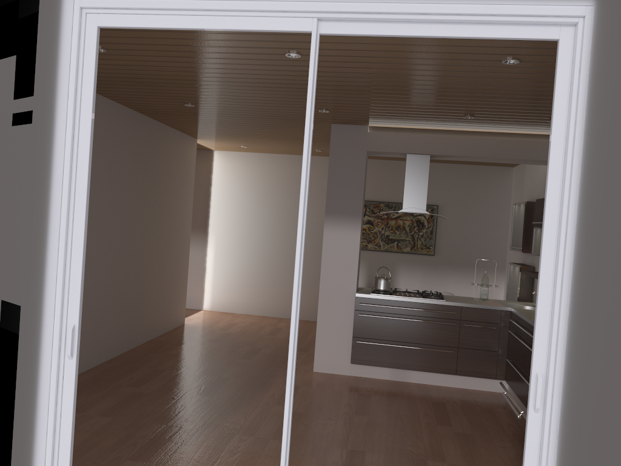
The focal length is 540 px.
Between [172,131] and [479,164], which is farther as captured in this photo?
[479,164]

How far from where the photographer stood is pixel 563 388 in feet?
7.32

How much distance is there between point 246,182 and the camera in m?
8.98

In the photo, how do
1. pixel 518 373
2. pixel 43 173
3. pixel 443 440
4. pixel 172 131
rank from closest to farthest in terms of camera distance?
1. pixel 43 173
2. pixel 443 440
3. pixel 518 373
4. pixel 172 131

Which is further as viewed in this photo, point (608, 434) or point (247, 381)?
point (247, 381)

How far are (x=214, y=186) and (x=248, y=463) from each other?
6.06m

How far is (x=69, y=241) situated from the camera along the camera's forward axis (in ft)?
8.41

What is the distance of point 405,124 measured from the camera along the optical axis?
5.52 m

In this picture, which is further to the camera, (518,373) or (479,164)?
(479,164)

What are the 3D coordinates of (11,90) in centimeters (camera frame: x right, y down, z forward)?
(-143, -68, 257)

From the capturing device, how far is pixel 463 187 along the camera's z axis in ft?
27.8

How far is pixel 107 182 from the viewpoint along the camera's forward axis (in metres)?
5.43

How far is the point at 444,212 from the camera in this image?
8.52m

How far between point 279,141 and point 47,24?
4.98 meters

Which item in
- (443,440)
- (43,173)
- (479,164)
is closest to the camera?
(43,173)

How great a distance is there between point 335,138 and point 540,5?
365 centimetres

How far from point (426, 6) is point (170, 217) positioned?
537 cm

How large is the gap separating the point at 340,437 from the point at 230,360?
89.8 inches

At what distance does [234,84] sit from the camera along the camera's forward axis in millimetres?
4365

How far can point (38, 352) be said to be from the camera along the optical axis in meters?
2.57

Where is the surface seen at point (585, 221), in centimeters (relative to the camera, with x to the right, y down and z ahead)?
(113, -5, 221)

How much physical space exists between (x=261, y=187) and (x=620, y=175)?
7080mm

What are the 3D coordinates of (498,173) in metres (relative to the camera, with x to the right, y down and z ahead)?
(2.94, -0.93, 8.40)
